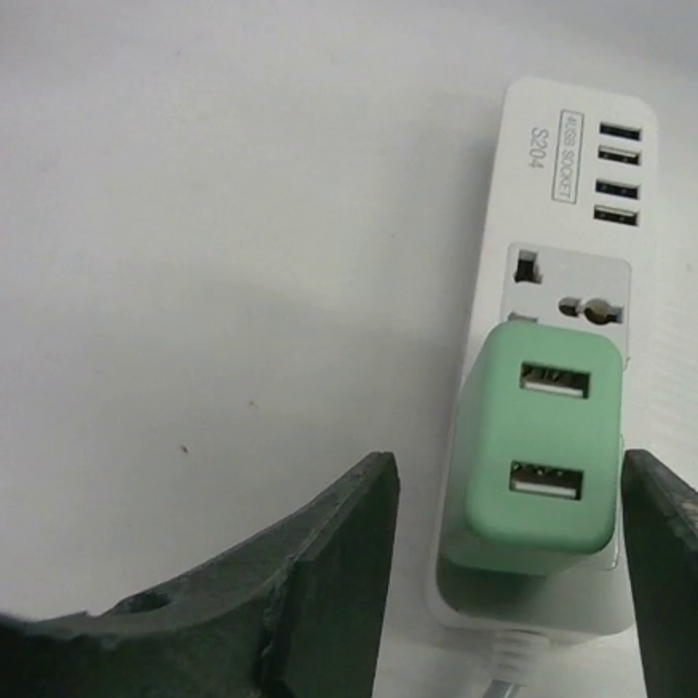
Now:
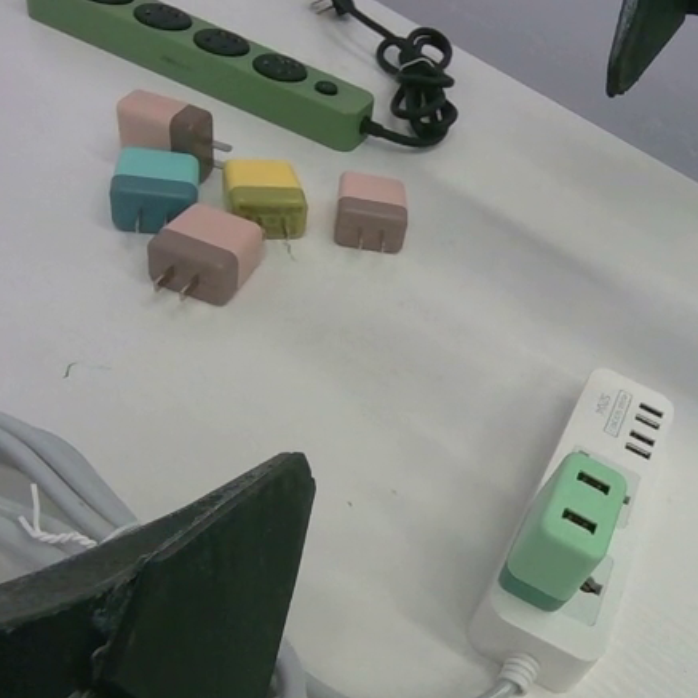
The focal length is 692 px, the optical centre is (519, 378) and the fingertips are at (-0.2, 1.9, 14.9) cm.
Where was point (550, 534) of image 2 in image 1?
[491, 529]
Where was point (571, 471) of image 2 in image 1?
[507, 364]
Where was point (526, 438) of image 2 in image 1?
[434, 231]
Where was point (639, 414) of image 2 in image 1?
[603, 145]
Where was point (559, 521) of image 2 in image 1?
[509, 492]
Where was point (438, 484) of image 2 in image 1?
[322, 369]
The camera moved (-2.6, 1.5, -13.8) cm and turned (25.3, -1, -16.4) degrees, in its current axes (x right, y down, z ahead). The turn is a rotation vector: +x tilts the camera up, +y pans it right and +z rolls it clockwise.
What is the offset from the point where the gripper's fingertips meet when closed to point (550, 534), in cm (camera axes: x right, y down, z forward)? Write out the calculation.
In image 1: (491, 529)
Lens distortion: small
Without the rotation = (491, 529) rotated by (-25.3, 1, 16.4) degrees = (397, 888)
Parallax in y = 888 - 534 = 354 px
Pixels from centre = 888 - 378 = 510 px
Depth = (focal length * move down - pixels from centre * move ahead) / parallax = (692 * 1.5 - 510 * (-13.8)) / 354 = (1038 - (-7038)) / 354 = 8076 / 354 = 22.8 cm
Right of the camera = (x - centre x) * depth / focal length = (550 - 519) * 22.8 / 692 = 1.0 cm
Down from the camera = (y - centre y) * depth / focal length = (534 - 378) * 22.8 / 692 = 5.1 cm
Offset = (right, down, depth) - fingertips = (1.0, 5.1, 22.8) - (-0.2, 1.9, 14.9) = (1.2, 3.2, 7.9) cm
Between the fingers? no
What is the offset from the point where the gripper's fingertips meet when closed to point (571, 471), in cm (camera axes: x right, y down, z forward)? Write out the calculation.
In image 1: (507, 364)
Lens distortion: small
Without the rotation = (507, 364) rotated by (-25.3, 1, 16.4) degrees = (477, 682)
Parallax in y = 682 - 471 = 211 px
Pixels from centre = 682 - 378 = 304 px
Depth = (focal length * move down - pixels from centre * move ahead) / parallax = (692 * 1.5 - 304 * (-13.8)) / 211 = (1038 - (-4195.2)) / 211 = 5233.2 / 211 = 24.8 cm
Right of the camera = (x - centre x) * depth / focal length = (571 - 519) * 24.8 / 692 = 1.9 cm
Down from the camera = (y - centre y) * depth / focal length = (471 - 378) * 24.8 / 692 = 3.3 cm
Offset = (right, down, depth) - fingertips = (1.9, 3.3, 24.8) - (-0.2, 1.9, 14.9) = (2.1, 1.4, 9.9) cm
Between the fingers? no
